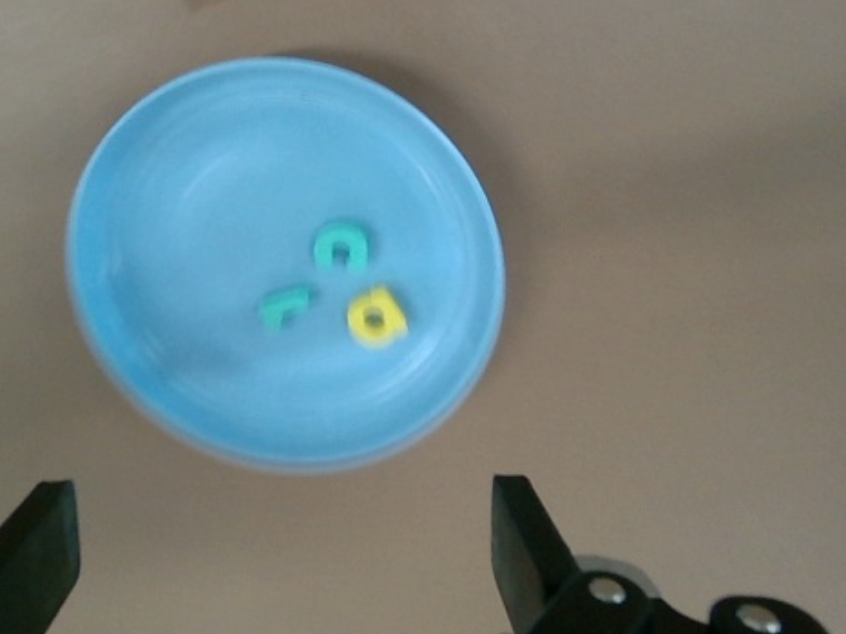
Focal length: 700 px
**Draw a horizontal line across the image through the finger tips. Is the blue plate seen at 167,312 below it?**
No.

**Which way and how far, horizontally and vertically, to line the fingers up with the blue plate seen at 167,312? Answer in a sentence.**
To line the gripper up with the blue plate seen at 167,312, it should move 7.1 cm left and 0.6 cm up.

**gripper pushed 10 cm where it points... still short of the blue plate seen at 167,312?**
Yes

